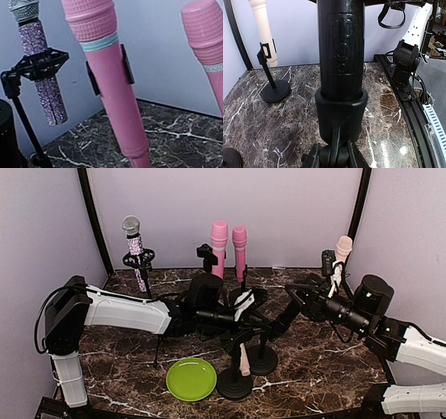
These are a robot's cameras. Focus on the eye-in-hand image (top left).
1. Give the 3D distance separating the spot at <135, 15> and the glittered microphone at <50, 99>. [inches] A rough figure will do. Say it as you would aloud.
seventeen inches
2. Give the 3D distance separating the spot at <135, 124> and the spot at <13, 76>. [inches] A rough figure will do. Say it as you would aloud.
eight inches
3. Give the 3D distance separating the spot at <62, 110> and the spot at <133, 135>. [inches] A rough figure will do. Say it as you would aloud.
nine inches
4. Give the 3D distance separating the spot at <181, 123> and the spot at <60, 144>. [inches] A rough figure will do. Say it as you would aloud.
fourteen inches
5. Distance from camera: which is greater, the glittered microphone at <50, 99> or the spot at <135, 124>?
the glittered microphone at <50, 99>
